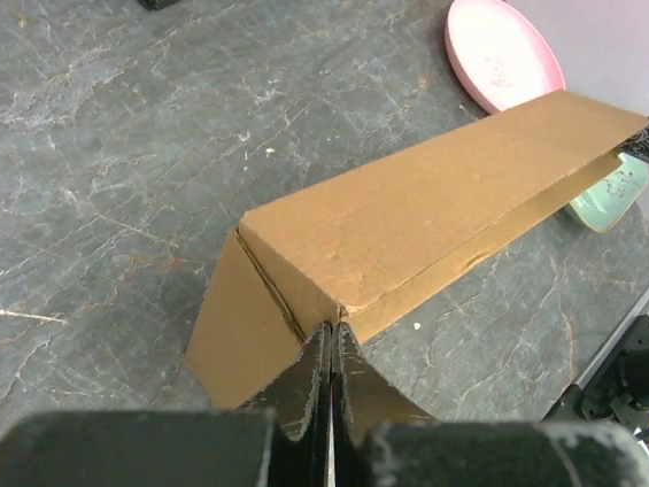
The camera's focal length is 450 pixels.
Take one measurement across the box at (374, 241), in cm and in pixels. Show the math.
Actual size ≈ 29.8 cm
Opposite edges: (193, 335), (627, 111)
Apparent size = √((627 − 193)² + (335 − 111)²) = 488 px
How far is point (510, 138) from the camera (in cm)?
23.1
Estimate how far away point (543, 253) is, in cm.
52.0
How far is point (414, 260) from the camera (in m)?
0.157
